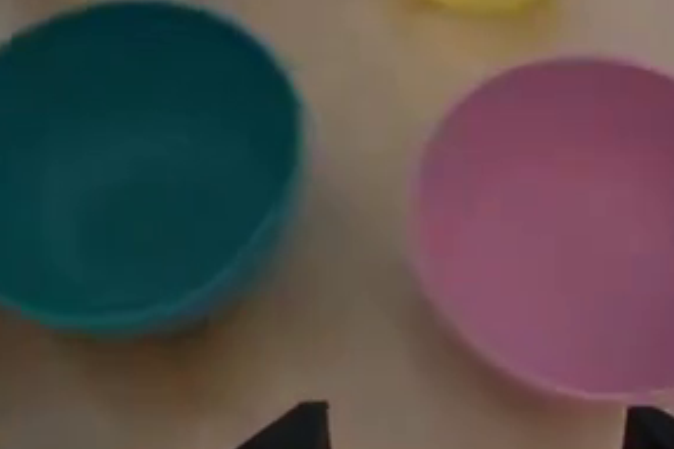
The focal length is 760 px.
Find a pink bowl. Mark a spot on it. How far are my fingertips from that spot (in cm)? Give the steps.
Where the fingertips would meet: at (467, 438), depth ≈ 10.9 cm
Pink bowl: at (600, 224), depth ≈ 36.1 cm
Forward = object depth - fingertip depth = 36.1 - 10.9 = 25.2 cm
Right of the fingertips ≈ 8.8 cm
Down from the fingertips ≈ -5.8 cm
Distance = √(forward² + right² + down²) = √(25.2² + 8.8² + (-5.8)²) = 27.3 cm
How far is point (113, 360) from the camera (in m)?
0.342
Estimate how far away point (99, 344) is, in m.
0.345
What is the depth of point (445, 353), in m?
0.346
